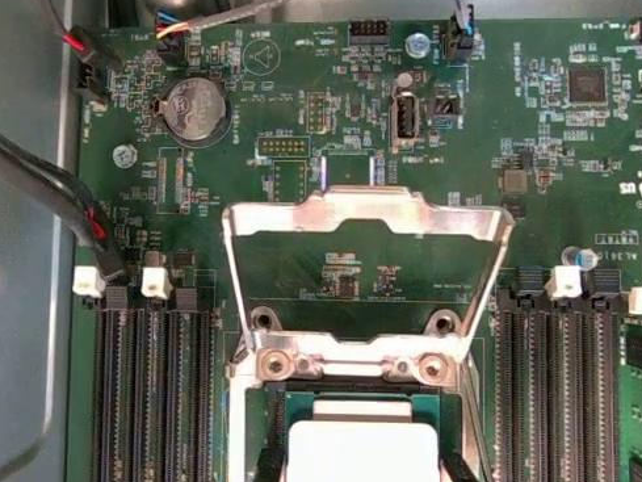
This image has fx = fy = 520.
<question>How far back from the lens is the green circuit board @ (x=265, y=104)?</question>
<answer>16.1 centimeters</answer>
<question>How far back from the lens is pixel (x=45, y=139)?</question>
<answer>14.9 centimeters</answer>
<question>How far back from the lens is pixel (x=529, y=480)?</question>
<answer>15.8 centimeters</answer>
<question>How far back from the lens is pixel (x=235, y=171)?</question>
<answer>16.0 centimeters</answer>
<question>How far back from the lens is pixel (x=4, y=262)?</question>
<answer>13.5 centimeters</answer>
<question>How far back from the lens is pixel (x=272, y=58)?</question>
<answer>16.2 centimeters</answer>
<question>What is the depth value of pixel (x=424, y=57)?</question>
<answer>16.2 centimeters</answer>
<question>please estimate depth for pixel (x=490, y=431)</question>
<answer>15.9 centimeters</answer>
